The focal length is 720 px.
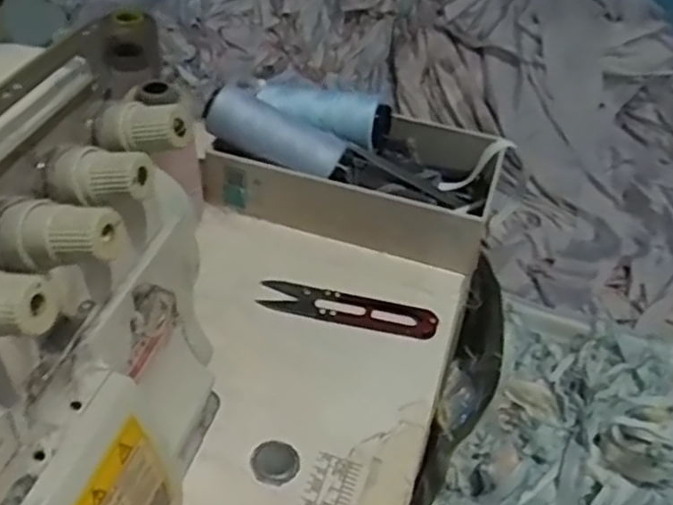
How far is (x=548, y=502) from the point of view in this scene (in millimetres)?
802

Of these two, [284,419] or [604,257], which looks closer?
[284,419]

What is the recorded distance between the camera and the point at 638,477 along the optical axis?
0.80 metres

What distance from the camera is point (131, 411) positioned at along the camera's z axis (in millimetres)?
297

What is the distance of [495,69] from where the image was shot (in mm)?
2059

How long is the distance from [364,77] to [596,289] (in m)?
0.82

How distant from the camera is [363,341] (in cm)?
47.7

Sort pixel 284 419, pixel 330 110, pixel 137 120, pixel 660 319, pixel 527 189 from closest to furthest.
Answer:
1. pixel 137 120
2. pixel 284 419
3. pixel 330 110
4. pixel 660 319
5. pixel 527 189

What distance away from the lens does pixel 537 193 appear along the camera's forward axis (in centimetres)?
197.2

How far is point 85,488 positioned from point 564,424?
699mm

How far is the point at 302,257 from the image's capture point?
51.2cm

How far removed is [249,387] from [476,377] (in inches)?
8.09

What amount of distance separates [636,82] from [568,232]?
2.421 feet

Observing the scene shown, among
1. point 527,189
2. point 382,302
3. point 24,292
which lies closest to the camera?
point 24,292

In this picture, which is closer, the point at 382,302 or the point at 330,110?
the point at 382,302

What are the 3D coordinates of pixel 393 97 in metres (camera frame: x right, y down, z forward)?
(0.162, -0.446, 2.080)

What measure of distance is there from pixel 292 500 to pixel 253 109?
275 millimetres

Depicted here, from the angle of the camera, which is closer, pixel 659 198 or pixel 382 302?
pixel 382 302

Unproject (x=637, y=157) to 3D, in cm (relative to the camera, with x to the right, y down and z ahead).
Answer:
(88.9, -28.2, 217.3)

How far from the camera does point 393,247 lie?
52.6 cm

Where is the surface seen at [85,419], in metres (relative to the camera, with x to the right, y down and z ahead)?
(-0.099, 0.065, 0.278)

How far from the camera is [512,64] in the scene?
2.10 metres

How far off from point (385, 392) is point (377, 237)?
0.413 ft
